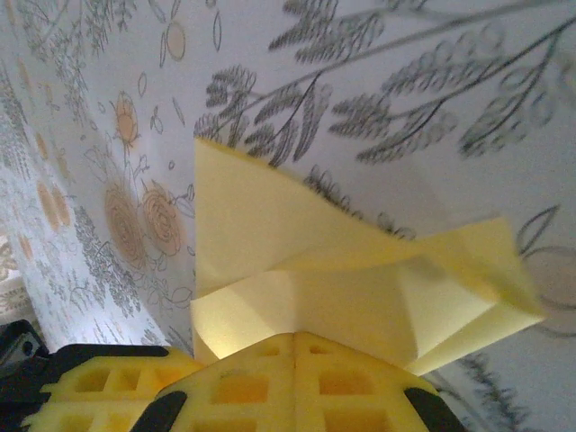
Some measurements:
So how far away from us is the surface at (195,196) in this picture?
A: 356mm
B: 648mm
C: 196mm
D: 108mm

D: 108mm

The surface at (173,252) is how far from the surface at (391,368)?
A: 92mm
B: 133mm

A: 92mm

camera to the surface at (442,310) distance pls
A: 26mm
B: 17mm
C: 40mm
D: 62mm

D: 62mm

